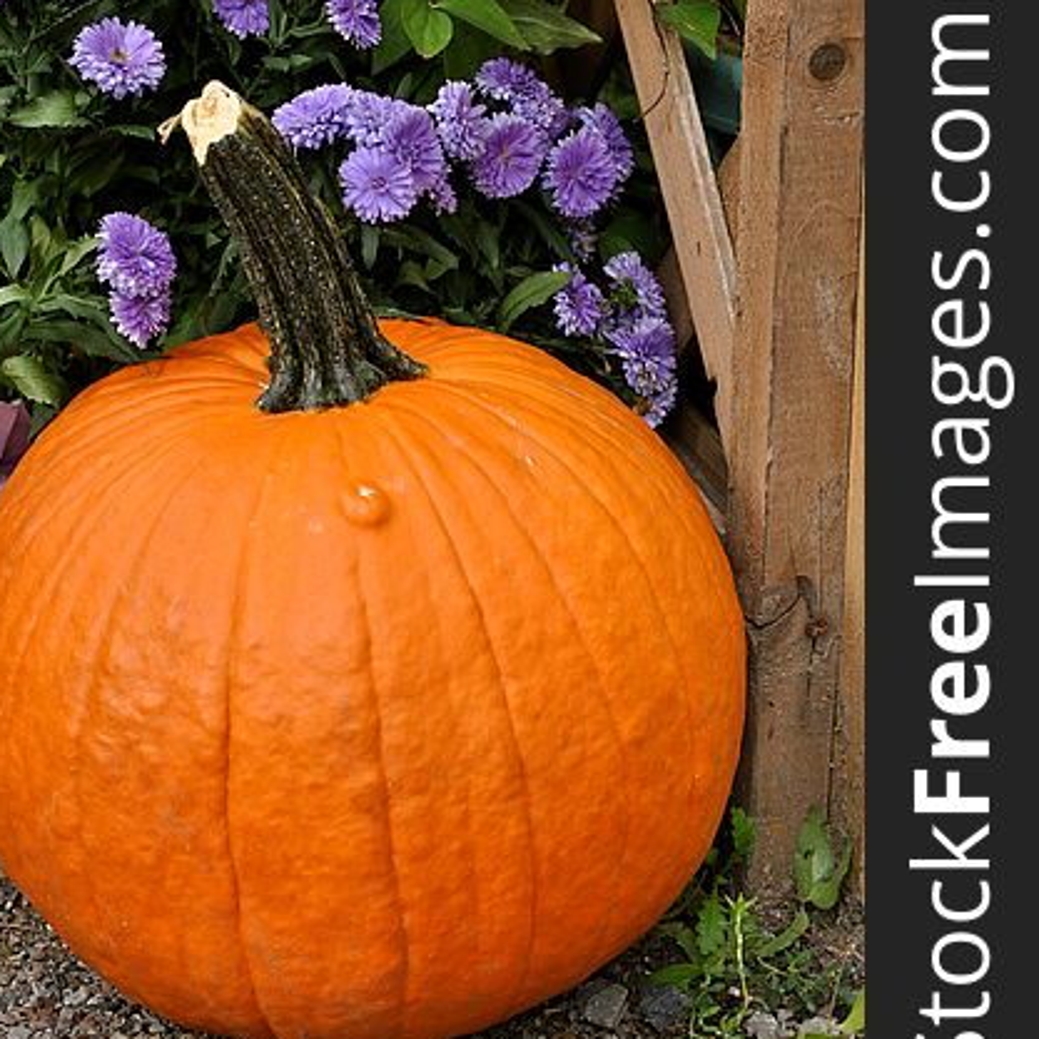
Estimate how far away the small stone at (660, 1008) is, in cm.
229.5
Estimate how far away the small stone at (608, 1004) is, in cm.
230.1
